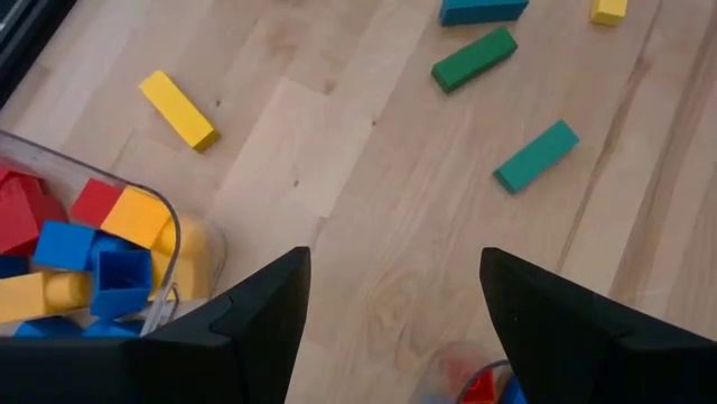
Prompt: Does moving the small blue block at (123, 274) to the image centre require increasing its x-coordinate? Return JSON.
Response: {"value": "yes"}

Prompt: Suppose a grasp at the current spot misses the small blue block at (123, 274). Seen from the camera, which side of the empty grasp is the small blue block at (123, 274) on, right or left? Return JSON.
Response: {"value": "left"}

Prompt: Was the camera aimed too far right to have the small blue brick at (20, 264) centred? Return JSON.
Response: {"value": "yes"}

